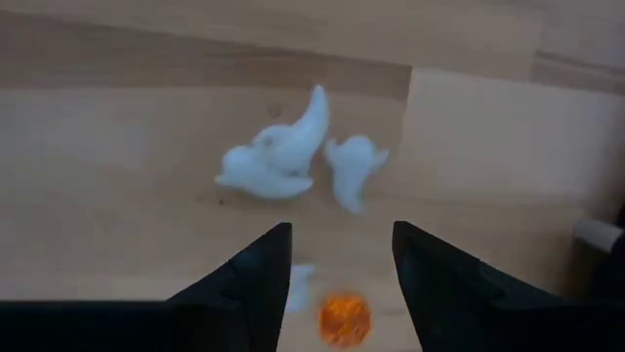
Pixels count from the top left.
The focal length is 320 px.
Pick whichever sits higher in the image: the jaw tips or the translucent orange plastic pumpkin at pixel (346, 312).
the jaw tips

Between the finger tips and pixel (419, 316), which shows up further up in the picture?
the finger tips

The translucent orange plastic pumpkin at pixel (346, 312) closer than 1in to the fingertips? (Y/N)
N

